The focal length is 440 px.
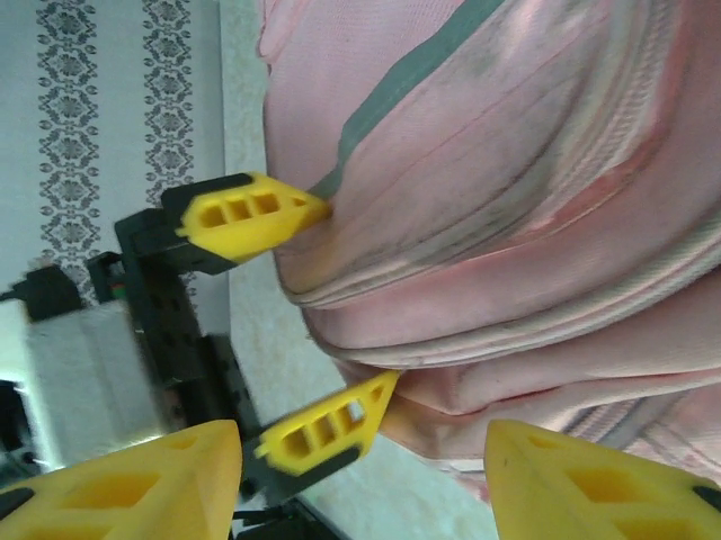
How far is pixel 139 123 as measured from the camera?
2.190ft

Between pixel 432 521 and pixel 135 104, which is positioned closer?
pixel 432 521

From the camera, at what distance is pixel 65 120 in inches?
24.28

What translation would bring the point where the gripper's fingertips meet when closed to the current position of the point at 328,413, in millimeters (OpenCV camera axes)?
(-14, 21, 79)

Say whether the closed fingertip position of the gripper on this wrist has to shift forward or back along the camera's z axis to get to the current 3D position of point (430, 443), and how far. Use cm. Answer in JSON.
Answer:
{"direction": "forward", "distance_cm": 7.4}

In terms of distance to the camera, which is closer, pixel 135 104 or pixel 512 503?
pixel 512 503

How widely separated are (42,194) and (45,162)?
45 millimetres

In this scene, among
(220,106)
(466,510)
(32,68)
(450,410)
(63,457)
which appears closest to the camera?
(63,457)

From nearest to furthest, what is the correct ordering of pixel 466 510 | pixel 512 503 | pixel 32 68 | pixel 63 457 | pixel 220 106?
pixel 512 503, pixel 63 457, pixel 466 510, pixel 32 68, pixel 220 106

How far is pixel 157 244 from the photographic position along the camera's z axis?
177 millimetres

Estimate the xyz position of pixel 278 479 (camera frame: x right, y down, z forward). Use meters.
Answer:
(-0.031, 0.078, 0.163)

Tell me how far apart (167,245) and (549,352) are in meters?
0.146

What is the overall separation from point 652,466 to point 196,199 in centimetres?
17.4

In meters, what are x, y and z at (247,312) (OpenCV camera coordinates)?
(-0.157, 0.058, 0.599)

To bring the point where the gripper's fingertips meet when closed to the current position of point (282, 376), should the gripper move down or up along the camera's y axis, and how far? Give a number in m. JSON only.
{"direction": "down", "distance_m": 0.084}

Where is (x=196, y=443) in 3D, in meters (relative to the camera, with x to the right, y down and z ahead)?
(-0.030, 0.031, 0.078)

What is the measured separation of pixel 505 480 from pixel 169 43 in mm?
807

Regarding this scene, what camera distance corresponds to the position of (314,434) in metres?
0.170

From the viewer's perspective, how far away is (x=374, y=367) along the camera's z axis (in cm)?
18.8

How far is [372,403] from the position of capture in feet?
0.581

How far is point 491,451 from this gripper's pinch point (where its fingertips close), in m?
0.026

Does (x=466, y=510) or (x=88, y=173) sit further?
(x=88, y=173)

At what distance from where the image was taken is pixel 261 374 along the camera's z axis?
0.555 m

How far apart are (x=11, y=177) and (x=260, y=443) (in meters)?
0.628

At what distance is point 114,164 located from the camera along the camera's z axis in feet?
2.123

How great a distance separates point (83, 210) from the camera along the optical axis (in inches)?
24.56

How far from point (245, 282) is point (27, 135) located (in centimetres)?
35.8
